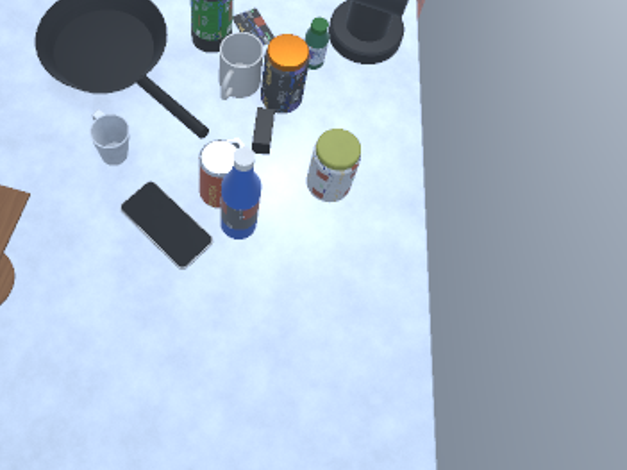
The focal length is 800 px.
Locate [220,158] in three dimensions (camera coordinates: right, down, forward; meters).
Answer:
(-0.144, -0.119, 1.219)

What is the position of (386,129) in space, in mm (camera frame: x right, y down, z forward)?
(126, -188, 1416)

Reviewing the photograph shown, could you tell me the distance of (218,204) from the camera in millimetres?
1302

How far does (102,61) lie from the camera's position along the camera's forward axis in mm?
1397

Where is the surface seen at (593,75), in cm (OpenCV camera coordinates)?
(37.8, -22.0, 112.0)

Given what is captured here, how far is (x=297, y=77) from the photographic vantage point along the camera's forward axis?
4.266 feet

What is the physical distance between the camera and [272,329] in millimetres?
1254

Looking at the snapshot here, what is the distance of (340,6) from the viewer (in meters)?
1.47

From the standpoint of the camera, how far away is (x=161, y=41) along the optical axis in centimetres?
139.6

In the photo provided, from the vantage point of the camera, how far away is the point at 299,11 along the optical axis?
4.907 feet

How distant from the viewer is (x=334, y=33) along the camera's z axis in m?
1.44

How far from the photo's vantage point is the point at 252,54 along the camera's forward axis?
1.39 meters
